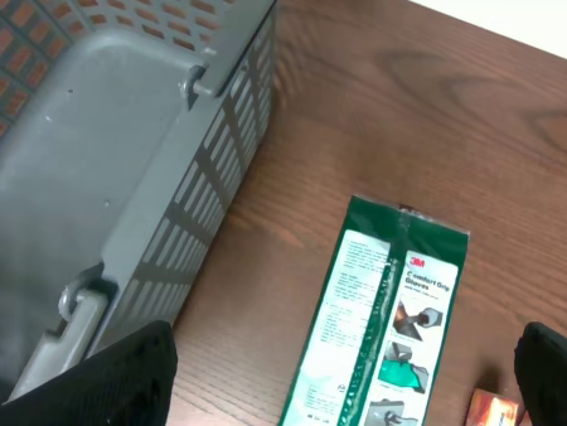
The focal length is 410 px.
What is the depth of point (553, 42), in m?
0.518
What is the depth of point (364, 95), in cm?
49.5
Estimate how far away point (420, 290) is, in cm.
43.2
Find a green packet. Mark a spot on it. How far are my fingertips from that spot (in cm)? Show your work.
Where the fingertips would meet: at (339, 344), depth ≈ 9.5 cm
Green packet: at (367, 371), depth ≈ 40.4 cm
Ahead = object depth − fingertip depth = 40.4 − 9.5 = 30.9 cm
Right of the fingertips ≈ 2.5 cm
Down from the fingertips ≈ 13.6 cm
Total distance = √(ahead² + right² + down²) = √(30.9² + 2.5² + 13.6²) = 33.9 cm
